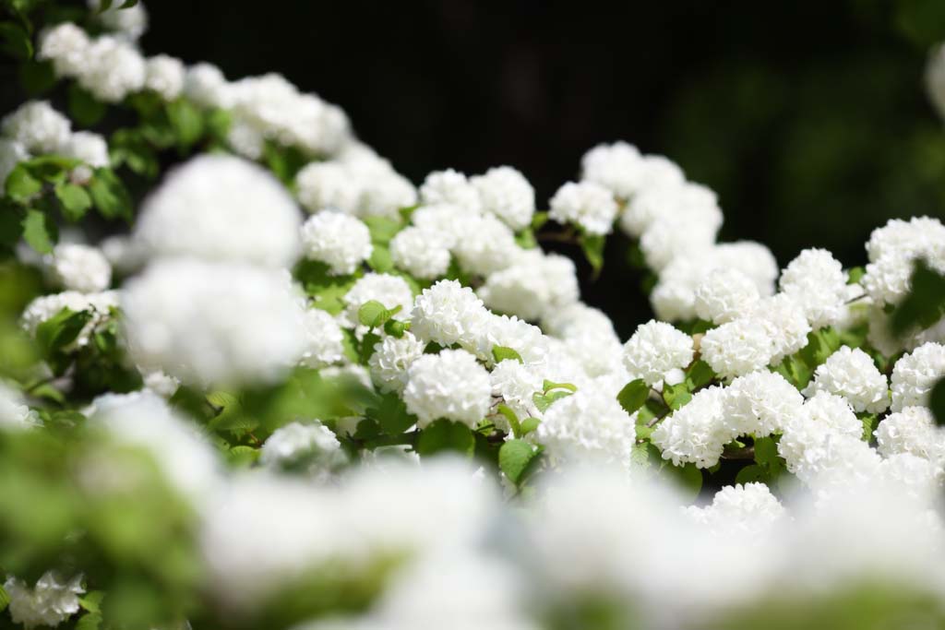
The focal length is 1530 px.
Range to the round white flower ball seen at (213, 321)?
25.4 in
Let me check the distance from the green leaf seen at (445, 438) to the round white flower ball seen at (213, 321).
10.8 in
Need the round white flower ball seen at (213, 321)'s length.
3.1 in
